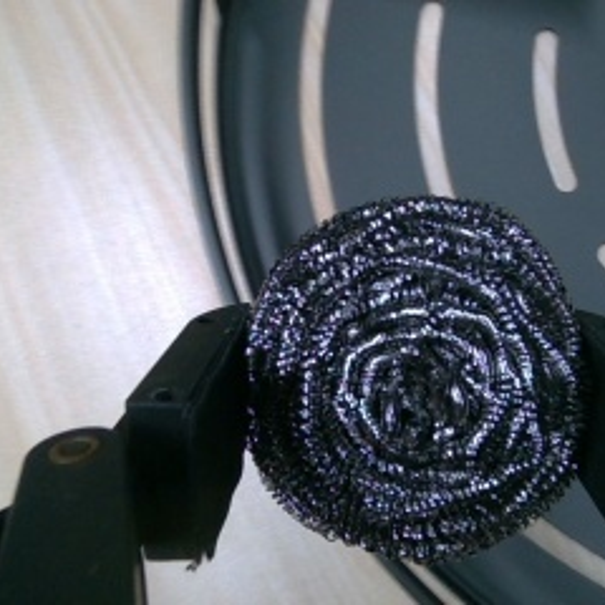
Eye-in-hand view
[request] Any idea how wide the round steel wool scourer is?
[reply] About 43 millimetres
